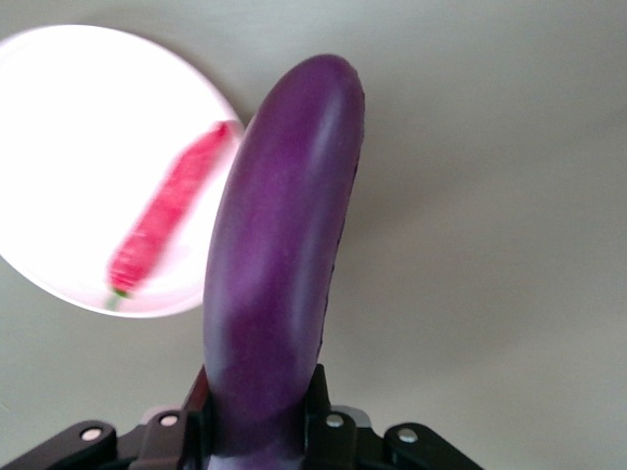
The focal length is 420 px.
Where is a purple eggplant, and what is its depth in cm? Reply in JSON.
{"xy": [286, 197], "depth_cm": 10.5}
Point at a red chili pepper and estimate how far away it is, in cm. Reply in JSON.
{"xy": [136, 257], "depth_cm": 30.4}
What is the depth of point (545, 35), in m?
0.238
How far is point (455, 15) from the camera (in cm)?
23.7
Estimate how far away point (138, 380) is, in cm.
37.9
